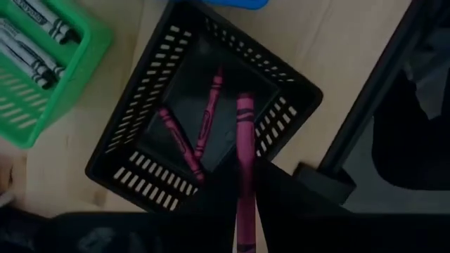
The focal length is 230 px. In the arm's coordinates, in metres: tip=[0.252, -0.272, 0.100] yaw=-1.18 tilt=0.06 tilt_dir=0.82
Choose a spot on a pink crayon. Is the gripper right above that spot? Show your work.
Pink crayon: at (244, 150)
Spot straight below the gripper: (241, 115)
Offset right in the image ≈ -0.002 m
Offset up in the image ≈ 0.012 m (as if seen from straight overhead; perspective puts the point's pixel below the landing spot)
Image right, in the arm's axes = (cos(yaw), sin(yaw)) = (cos(-1.18), sin(-1.18)) = (0.381, -0.925)
Image up, in the arm's axes = (-sin(yaw), cos(yaw)) = (0.925, 0.381)
Move = offset right * image right + offset up * image up = -0.002 * (0.381, -0.925) + 0.012 * (0.925, 0.381) = (0.010, 0.006) m
Goal = tip + move = (0.252, -0.272) + (0.010, 0.006) = (0.262, -0.266) m
Distance to move = sqrt(0.010^2 + 0.006^2) = 0.012 m
Lined up (within 0.02 m)? 0.012 < 0.02, so yes
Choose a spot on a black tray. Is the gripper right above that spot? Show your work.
Black tray: at (281, 116)
Spot straight below the gripper: (241, 115)
Offset right in the image ≈ 0.030 m
Offset up in the image ≈ 0.008 m
Image right, in the arm's axes = (cos(yaw), sin(yaw)) = (cos(-1.18), sin(-1.18)) = (0.381, -0.925)
Image up, in the arm's axes = (-sin(yaw), cos(yaw)) = (0.925, 0.381)
Move = offset right * image right + offset up * image up = 0.030 * (0.381, -0.925) + 0.008 * (0.925, 0.381) = (0.019, -0.025) m
Goal = tip + move = (0.252, -0.272) + (0.019, -0.025) = (0.271, -0.297) m
Distance to move = sqrt(0.019^2 + (-0.025)^2) = 0.031 m
Lined up (within 0.02 m)? 0.031 >= 0.02, so no
